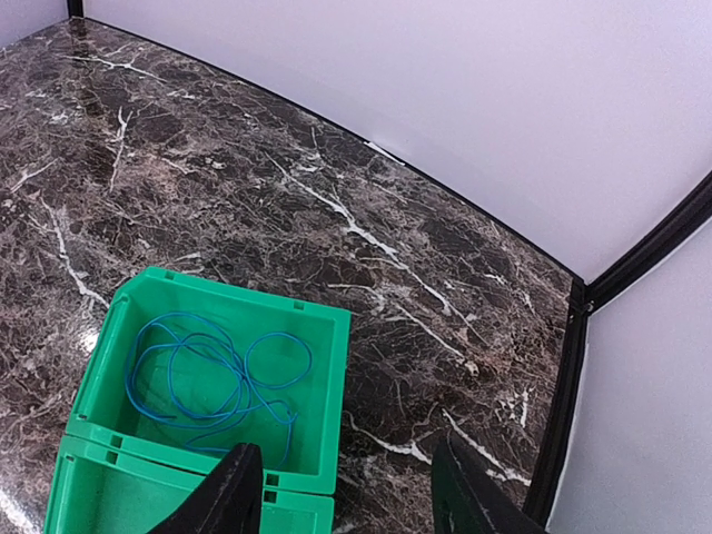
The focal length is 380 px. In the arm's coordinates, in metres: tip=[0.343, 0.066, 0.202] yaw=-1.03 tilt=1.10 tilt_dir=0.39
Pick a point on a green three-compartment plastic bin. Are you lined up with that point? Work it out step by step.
Green three-compartment plastic bin: at (105, 419)
Spot straight below the gripper: (289, 483)
Gap right in the picture: about -0.127 m
Gap up in the picture: about 0.028 m
Picture right, in the arm's axes = (cos(yaw), sin(yaw)) = (cos(-1.03), sin(-1.03)) = (0.515, -0.857)
Picture up, in the arm's axes = (-sin(yaw), cos(yaw)) = (0.857, 0.515)
Move = gap right * picture right + gap up * picture up = -0.127 * (0.515, -0.857) + 0.028 * (0.857, 0.515) = (-0.041, 0.123) m
Goal = tip + move = (0.343, 0.066) + (-0.041, 0.123) = (0.302, 0.189) m
Length of the move = sqrt((-0.041)^2 + 0.123^2) = 0.130 m
Lined up (within 0.02 m)? 0.130 >= 0.02, so no
